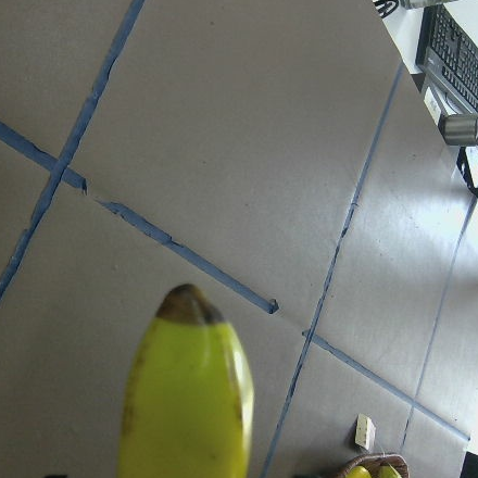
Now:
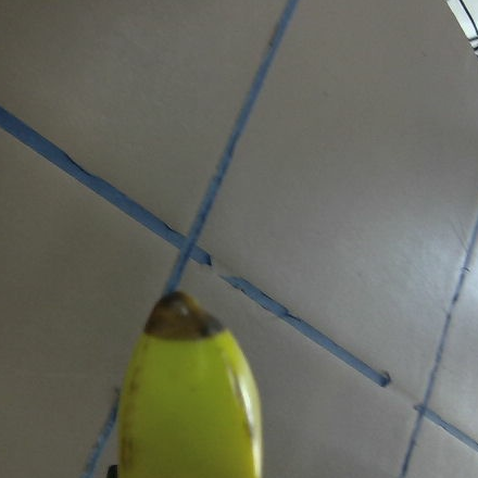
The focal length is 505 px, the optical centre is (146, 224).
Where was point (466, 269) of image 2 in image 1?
[356, 205]
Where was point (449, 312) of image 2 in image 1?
[338, 245]
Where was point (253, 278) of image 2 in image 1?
[134, 205]
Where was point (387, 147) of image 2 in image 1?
[276, 80]
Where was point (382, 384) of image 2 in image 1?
[270, 311]
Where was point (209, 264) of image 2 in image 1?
[84, 188]
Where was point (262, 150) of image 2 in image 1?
[142, 74]
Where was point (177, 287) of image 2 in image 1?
[49, 210]
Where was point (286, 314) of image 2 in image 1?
[170, 241]
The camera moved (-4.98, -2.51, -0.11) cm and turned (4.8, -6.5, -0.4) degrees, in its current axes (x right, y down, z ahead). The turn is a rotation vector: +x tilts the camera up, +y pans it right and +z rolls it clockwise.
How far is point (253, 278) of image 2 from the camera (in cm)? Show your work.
Match in image 1: (134, 205)
Lens distortion: small
With the camera's turn undone = (134, 205) rotated by (-4.8, 6.5, 0.4) degrees = (191, 248)
Parallax in x = 191 - 253 = -62 px
Pixels from centre = 191 - 146 = 45 px
Depth = (focal length × move right - pixels from centre × move ahead) / parallax = (505 × (-4.98) - 45 × (-0.11)) / (-62) = (-2514.9 - (-4.95)) / (-62) = -2509.95 / (-62) = 40.5 cm
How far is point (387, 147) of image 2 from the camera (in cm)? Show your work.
Match in image 1: (276, 80)
Lens distortion: small
With the camera's turn undone = (276, 80) rotated by (-4.8, 6.5, 0.4) degrees = (337, 122)
Parallax in x = 337 - 387 = -50 px
Pixels from centre = 337 - 146 = 191 px
Depth = (focal length × move right - pixels from centre × move ahead) / parallax = (505 × (-4.98) - 191 × (-0.11)) / (-50) = (-2514.9 - (-21.01)) / (-50) = -2493.89 / (-50) = 49.9 cm
